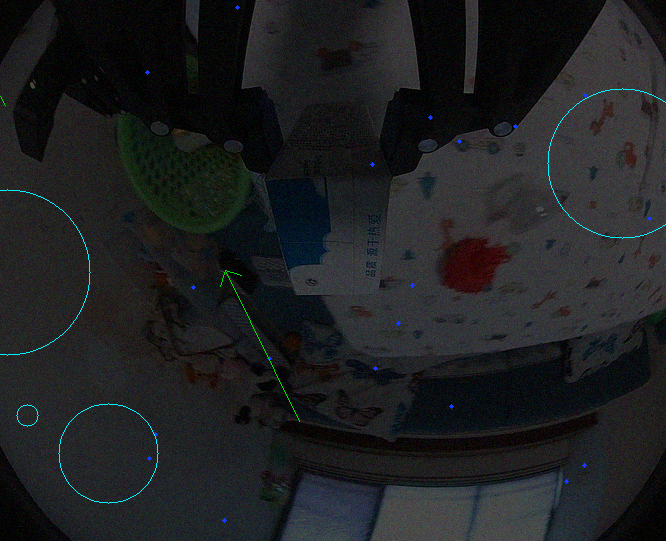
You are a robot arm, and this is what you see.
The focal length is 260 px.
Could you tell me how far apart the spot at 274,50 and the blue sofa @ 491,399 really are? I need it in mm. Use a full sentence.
The straight-line distance between the spot at 274,50 and the blue sofa @ 491,399 is 1298 millimeters.
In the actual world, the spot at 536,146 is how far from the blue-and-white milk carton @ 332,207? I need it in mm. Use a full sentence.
Measured in 3D, the distance from the spot at 536,146 to the blue-and-white milk carton @ 332,207 is 235 millimeters.
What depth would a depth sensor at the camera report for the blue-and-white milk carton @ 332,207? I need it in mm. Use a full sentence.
From the viewpoint of this photo, the blue-and-white milk carton @ 332,207 is 85 millimeters away.
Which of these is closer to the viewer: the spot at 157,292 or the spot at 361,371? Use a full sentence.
Out of the spot at 157,292 and the spot at 361,371, closest to the camera is the spot at 157,292.
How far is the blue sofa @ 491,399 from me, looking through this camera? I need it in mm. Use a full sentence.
In this image, the depth of the blue sofa @ 491,399 is roughly 847 millimeters.
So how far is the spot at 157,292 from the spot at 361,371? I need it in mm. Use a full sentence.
The real-world distance between the spot at 157,292 and the spot at 361,371 is approximately 871 millimeters.
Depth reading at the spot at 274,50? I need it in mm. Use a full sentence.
The estimated depth of the spot at 274,50 from the camera is 176 millimeters.
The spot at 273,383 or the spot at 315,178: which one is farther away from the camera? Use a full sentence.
Ranking the spot at 273,383 and the spot at 315,178 by depth, the farther comes out as the spot at 273,383.
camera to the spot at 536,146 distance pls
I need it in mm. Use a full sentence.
From the viewpoint of this photo, the spot at 536,146 is 173 millimeters away.
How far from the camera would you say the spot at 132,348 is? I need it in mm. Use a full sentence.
From where the picture was taken, the spot at 132,348 is about 684 millimeters away.
